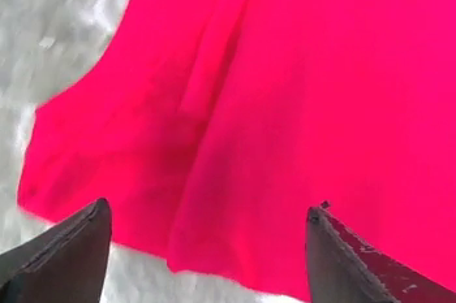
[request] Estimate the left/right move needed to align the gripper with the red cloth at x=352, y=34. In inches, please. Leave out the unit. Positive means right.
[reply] +2.7
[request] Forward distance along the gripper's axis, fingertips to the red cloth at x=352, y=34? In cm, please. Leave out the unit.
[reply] 14.0
